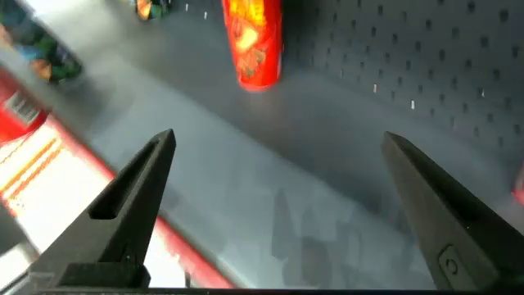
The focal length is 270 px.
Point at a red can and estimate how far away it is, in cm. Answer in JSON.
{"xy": [251, 15], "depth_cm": 30.2}
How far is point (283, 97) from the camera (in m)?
0.400
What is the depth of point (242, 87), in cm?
41.8
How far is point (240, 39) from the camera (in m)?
0.338
